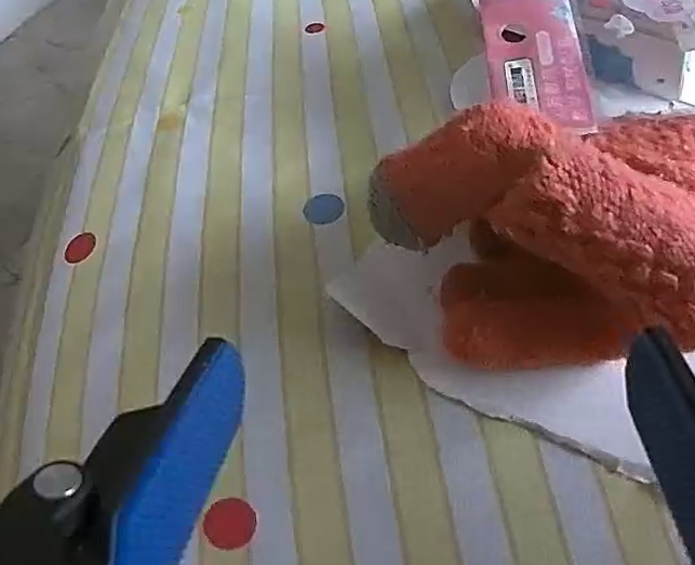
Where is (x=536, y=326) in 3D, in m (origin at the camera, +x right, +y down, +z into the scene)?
(0.051, 0.013, 0.176)

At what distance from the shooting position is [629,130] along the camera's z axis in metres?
0.197

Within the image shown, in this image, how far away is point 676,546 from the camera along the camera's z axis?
14.8 cm

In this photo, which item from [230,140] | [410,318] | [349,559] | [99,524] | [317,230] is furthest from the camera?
[230,140]

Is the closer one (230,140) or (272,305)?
(272,305)

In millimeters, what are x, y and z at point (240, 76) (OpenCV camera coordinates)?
(-52, -95, 301)

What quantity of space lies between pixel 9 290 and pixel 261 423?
0.777m

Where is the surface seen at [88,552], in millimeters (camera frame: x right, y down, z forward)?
(-32, 33, 72)

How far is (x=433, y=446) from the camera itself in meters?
0.179

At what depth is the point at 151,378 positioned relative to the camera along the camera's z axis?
20.6cm

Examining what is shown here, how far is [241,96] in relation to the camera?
0.290 metres

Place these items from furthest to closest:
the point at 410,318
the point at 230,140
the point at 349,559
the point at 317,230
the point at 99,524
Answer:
the point at 230,140
the point at 317,230
the point at 410,318
the point at 349,559
the point at 99,524

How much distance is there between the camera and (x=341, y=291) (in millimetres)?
213

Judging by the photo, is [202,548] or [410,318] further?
[410,318]

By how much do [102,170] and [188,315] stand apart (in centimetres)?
9.5

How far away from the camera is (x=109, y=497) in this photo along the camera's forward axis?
79 millimetres

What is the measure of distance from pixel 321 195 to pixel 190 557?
136 mm

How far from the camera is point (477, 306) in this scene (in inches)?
7.20

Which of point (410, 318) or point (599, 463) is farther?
point (410, 318)

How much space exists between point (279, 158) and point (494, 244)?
10.3 centimetres

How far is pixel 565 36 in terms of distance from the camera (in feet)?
0.708

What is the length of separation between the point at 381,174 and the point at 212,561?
0.117m

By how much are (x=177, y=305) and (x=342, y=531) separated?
0.316ft
